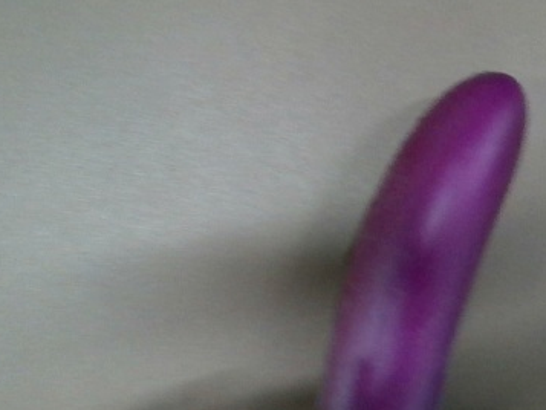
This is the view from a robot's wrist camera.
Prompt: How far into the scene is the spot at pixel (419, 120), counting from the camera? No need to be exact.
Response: 21 centimeters

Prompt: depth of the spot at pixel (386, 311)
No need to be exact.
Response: 18 centimeters

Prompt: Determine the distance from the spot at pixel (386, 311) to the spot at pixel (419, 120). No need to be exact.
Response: 7 centimeters

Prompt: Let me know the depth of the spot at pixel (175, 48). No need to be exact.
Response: 21 centimeters

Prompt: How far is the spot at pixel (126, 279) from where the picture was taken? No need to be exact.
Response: 21 centimeters

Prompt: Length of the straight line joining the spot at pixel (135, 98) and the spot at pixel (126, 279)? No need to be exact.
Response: 6 centimeters

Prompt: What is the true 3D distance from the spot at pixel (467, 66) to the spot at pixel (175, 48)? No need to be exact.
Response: 11 centimeters

